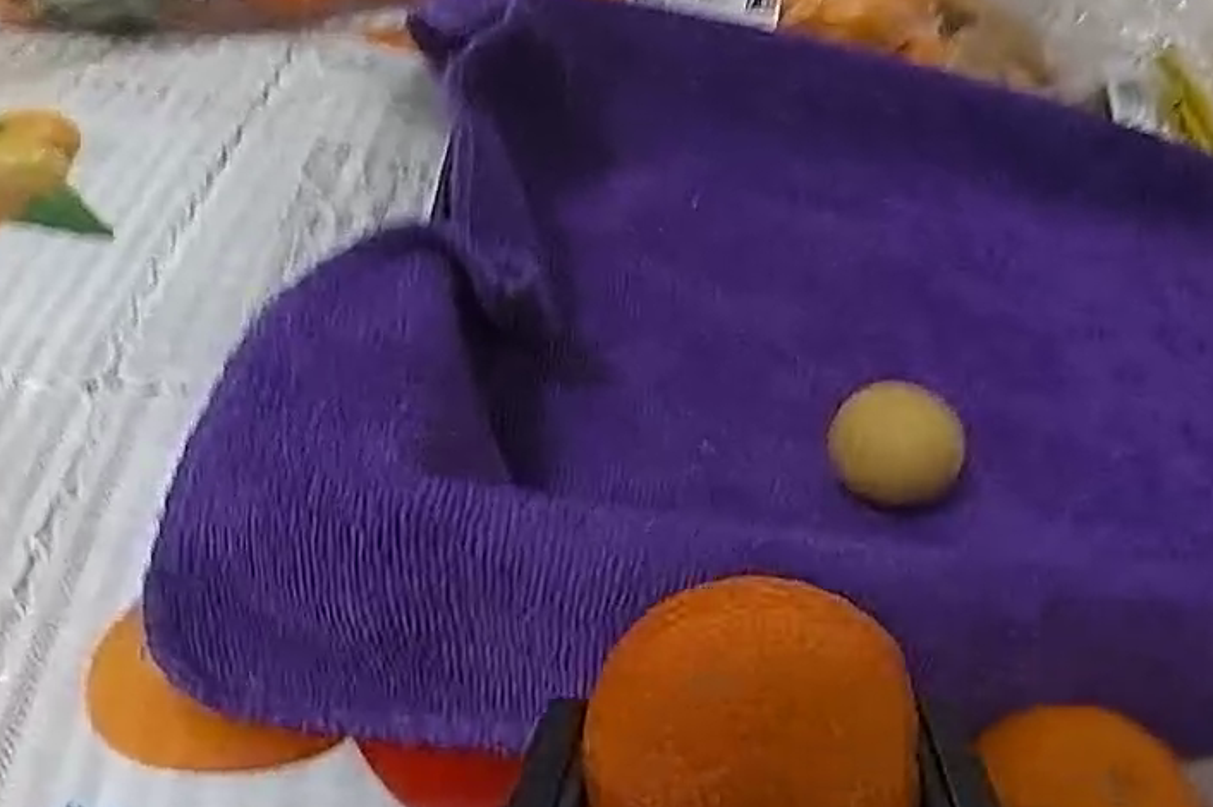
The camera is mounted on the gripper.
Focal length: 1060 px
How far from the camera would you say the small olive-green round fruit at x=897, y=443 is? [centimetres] Around 19.4 centimetres.
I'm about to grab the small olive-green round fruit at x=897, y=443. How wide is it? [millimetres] I'd estimate 26 millimetres.
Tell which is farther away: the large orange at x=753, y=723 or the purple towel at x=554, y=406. The farther one is the purple towel.
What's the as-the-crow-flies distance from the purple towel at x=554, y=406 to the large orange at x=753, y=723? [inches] About 4.6 inches, straight-line.
